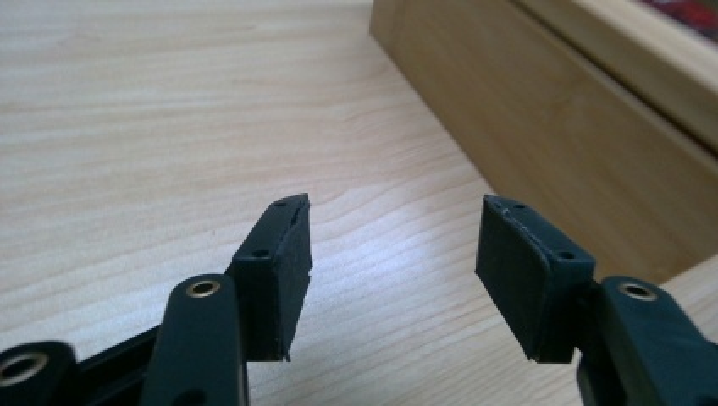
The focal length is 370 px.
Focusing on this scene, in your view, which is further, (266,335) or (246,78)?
(246,78)

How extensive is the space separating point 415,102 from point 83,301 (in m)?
0.19

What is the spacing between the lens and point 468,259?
6.29 inches

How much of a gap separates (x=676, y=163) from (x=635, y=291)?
6.8cm

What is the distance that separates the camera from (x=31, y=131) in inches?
6.66

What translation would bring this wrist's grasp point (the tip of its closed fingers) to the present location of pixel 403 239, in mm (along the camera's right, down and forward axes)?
(10, 8, 48)

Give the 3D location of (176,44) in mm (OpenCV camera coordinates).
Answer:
(-112, -98, 225)

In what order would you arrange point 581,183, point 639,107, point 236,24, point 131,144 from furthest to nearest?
point 236,24, point 131,144, point 581,183, point 639,107

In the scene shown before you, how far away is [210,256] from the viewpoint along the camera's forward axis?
0.14 metres

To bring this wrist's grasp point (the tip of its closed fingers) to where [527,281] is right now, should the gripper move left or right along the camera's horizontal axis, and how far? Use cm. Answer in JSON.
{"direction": "right", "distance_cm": 2.5}

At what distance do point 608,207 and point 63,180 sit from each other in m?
0.22

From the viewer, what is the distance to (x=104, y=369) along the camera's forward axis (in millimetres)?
60

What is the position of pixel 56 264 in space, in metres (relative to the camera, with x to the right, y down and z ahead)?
(-0.111, 0.022, 0.133)

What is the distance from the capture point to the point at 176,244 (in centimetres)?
14.5

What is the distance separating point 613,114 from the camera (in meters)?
0.12

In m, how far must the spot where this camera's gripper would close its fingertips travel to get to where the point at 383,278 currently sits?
0.04

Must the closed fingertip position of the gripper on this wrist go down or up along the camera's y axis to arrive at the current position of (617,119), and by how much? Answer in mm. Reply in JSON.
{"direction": "up", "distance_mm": 36}

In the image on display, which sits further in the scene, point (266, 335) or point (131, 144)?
point (131, 144)

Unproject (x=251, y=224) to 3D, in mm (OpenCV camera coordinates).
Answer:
(-45, 9, 155)

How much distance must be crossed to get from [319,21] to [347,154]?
0.14 meters

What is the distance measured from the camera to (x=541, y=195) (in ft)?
0.52

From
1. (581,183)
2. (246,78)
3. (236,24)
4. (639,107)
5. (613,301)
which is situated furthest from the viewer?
(236,24)

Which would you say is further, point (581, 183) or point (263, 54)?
point (263, 54)

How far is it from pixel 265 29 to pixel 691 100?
23.2 centimetres

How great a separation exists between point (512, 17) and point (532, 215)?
0.343 ft

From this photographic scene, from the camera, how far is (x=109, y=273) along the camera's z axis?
5.29 inches

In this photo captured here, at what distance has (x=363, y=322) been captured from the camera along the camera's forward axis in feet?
0.45
